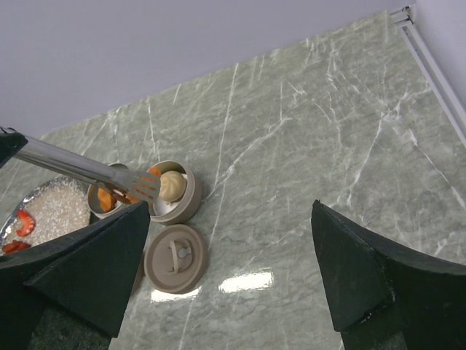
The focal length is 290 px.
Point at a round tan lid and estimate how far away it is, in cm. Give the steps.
Location: (175, 259)
Endpoints: (155, 287), (197, 232)
Size in pixels = sqrt((197 - 155)**2 + (287 - 232)**2) = 69 px
True size ~ 11.4 cm
Depth = focal length * true size / size in pixels = 290 * 11.4 / 69 = 47.9 cm
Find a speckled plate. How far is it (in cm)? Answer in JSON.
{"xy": [9, 225], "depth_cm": 66.7}
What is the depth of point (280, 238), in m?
0.456
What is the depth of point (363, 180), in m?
0.449
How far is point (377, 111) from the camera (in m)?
0.489
